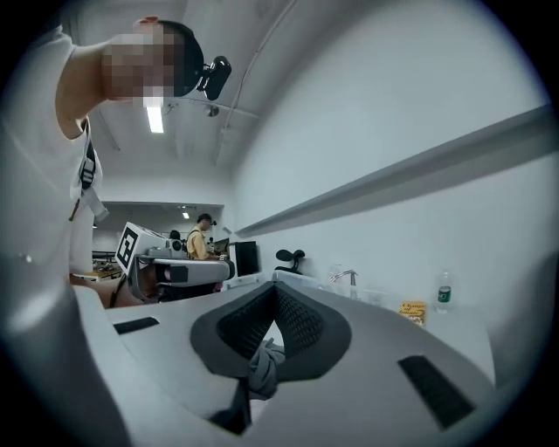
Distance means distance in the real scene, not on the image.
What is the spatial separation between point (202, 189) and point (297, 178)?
2565 millimetres

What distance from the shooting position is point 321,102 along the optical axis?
2.602 ft

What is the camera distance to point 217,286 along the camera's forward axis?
0.16m

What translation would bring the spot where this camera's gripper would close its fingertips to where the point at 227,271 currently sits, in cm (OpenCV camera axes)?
(-5.0, 0.9, 4.1)

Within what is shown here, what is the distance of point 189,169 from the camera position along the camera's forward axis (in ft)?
8.90

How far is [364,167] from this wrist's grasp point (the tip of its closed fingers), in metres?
0.76

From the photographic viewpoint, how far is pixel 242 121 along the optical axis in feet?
6.24

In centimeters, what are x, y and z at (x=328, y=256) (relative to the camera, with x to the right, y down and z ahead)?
(42.0, 29.1, 97.6)

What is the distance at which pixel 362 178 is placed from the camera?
0.63 m

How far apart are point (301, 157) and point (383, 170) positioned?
25.39 inches

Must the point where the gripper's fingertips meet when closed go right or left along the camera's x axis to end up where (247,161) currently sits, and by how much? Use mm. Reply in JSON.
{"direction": "left", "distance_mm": 478}

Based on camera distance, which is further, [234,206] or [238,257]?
[234,206]

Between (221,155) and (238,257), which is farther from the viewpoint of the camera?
(221,155)

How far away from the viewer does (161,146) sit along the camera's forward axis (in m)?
2.25

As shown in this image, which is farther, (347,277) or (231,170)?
(231,170)

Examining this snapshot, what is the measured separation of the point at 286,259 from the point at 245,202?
53.31 inches

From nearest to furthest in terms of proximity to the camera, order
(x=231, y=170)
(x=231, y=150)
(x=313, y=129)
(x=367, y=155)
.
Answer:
(x=367, y=155) → (x=313, y=129) → (x=231, y=150) → (x=231, y=170)

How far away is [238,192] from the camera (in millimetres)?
2632

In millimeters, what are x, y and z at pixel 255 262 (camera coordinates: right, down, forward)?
(-309, 668, 1979)

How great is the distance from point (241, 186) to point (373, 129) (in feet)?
7.37

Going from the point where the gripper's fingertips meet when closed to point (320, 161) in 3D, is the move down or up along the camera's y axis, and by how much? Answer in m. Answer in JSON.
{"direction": "up", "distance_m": 0.455}

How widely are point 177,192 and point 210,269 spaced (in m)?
3.22

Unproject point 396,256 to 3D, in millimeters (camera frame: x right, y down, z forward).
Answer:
(673, 205, 565)

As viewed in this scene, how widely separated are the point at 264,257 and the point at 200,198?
6.621 ft

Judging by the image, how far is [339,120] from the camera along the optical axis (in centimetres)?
69.6

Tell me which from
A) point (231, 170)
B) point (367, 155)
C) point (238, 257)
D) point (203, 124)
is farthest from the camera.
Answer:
point (231, 170)

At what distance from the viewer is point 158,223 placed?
11.403 feet
